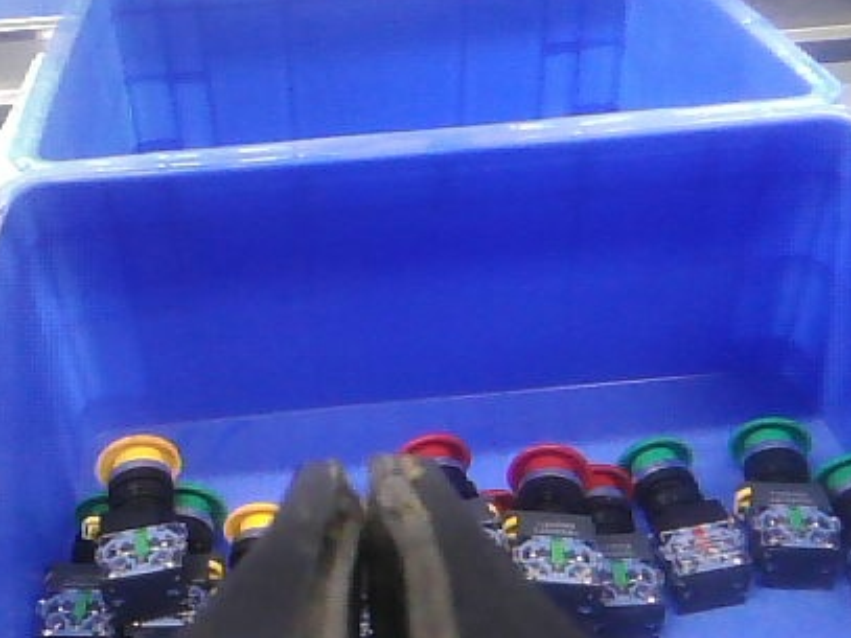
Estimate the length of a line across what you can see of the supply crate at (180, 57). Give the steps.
True size ≈ 42.9 cm
Opposite edges: (37, 74), (752, 10)
Size in the image = √((752 − 37)² + (74 − 10)²) = 718 px
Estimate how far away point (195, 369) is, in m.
0.546
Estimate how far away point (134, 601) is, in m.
0.420
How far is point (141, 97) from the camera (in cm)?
79.1
